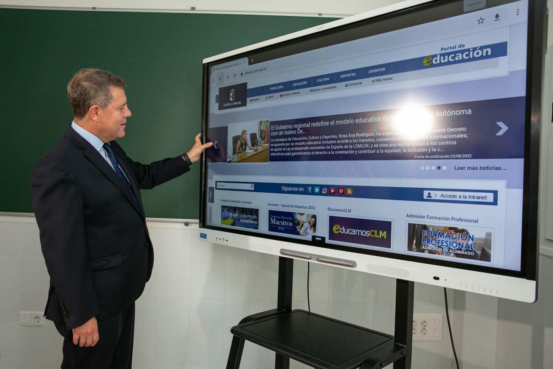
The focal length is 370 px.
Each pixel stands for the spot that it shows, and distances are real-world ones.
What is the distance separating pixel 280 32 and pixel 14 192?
1.98 meters

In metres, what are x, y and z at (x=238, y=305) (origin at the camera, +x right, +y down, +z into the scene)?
(-0.24, 0.77, 2.33)

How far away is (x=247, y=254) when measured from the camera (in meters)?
2.33

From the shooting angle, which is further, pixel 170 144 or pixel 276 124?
pixel 170 144

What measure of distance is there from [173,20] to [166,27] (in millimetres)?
65

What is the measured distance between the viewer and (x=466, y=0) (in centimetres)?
115

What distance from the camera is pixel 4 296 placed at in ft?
7.72

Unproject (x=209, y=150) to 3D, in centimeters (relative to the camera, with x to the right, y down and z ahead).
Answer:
(-36, -18, 197)

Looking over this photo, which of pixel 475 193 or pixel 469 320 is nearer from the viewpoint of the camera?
pixel 475 193

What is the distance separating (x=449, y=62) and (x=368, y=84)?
0.28m

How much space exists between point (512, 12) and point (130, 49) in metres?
2.10

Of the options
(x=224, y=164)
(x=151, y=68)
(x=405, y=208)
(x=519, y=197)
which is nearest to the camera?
(x=519, y=197)

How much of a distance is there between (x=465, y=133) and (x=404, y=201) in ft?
0.95

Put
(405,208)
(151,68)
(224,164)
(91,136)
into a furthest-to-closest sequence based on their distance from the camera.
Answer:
(151,68) > (224,164) > (91,136) > (405,208)

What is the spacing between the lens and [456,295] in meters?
2.19

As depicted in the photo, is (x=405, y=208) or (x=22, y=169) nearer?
(x=405, y=208)

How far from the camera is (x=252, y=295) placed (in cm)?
232

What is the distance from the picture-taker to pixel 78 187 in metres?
1.40

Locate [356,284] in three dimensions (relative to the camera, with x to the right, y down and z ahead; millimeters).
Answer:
(493, 618, 2256)

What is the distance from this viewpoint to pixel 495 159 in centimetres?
108

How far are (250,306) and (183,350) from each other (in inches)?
20.7

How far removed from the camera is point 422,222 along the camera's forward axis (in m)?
1.22

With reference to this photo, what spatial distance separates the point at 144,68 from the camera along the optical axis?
7.67 ft
